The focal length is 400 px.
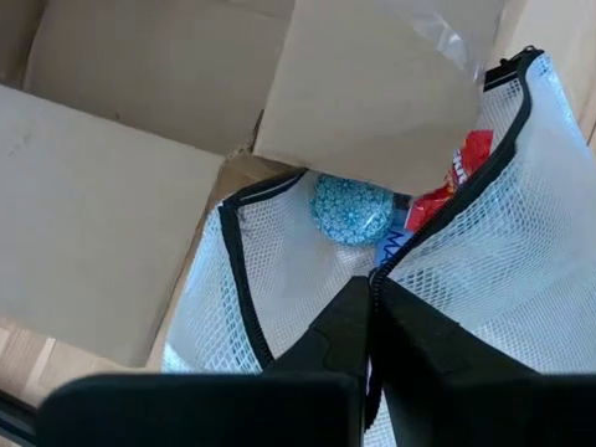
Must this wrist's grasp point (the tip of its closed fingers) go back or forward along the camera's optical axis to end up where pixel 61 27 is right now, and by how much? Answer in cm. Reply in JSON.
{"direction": "forward", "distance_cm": 27.2}

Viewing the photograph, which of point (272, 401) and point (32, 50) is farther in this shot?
point (32, 50)

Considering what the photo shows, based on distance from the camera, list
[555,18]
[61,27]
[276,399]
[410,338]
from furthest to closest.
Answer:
[61,27] > [555,18] > [410,338] > [276,399]

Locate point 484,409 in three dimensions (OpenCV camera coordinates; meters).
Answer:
(0.021, 0.021, 0.043)

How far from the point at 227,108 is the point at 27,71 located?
0.622ft

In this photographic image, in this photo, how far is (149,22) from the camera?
36.6cm

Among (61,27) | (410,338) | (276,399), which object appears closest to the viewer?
(276,399)

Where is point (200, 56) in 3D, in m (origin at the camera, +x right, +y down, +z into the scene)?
(-0.083, -0.144, 0.357)

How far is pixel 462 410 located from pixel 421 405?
0.017 m

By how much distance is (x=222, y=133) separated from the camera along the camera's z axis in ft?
1.148

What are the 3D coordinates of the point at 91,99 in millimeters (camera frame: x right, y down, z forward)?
(-181, -109, 371)

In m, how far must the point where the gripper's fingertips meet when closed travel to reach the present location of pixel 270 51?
0.293

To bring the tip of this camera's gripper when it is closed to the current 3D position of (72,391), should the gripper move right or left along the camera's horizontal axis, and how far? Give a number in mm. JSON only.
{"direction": "left", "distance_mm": 40}

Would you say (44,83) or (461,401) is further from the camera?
(44,83)

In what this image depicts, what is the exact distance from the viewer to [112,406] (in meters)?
0.036

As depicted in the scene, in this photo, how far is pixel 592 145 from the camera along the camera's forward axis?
295mm

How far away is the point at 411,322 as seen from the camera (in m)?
0.075

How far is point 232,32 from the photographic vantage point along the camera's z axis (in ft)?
1.159

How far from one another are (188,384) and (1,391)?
456 millimetres

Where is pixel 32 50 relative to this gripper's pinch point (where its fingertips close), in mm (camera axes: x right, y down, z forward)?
(-258, -176, 276)

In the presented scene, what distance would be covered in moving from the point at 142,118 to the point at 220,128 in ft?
0.231

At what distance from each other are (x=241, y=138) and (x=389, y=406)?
293 millimetres

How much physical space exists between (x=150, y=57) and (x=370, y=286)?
34.4 centimetres

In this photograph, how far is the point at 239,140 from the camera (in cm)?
34.7

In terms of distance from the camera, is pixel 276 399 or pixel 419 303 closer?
pixel 276 399

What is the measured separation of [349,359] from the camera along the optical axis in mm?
61

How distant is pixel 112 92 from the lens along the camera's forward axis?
14.52 inches
